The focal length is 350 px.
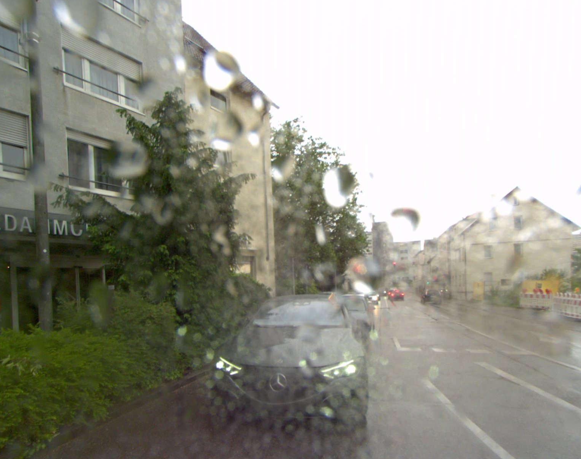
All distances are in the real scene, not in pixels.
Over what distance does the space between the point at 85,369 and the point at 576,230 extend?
45.4 m

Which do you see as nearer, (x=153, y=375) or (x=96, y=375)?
(x=96, y=375)

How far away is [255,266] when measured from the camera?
17.6 metres

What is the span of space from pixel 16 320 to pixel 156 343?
7.33m

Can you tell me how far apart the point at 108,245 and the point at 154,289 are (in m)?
1.40

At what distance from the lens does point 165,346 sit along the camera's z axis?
5366 millimetres

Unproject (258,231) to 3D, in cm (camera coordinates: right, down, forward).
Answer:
(-169, 15, 1798)

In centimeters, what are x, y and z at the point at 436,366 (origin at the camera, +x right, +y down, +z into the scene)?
(323, 303, 734)

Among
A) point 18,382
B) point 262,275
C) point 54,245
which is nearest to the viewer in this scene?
point 18,382

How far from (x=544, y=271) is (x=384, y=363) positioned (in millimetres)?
37024

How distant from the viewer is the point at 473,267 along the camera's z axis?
3768cm

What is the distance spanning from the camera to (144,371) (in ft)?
15.7

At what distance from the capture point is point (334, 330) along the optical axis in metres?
5.61

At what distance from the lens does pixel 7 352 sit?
3.63 m

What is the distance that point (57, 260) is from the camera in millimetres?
10774

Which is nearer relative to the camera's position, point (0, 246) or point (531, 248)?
point (0, 246)

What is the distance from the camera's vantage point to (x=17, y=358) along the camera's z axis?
346 cm

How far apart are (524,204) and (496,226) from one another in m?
3.17

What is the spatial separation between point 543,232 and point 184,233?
40.3 m

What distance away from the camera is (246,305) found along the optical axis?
1015cm

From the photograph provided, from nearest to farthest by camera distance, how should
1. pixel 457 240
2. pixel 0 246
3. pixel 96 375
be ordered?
pixel 96 375 < pixel 0 246 < pixel 457 240

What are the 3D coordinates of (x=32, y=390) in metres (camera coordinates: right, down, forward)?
(-2.60, 1.60, 3.14)

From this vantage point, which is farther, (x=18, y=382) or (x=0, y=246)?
(x=0, y=246)
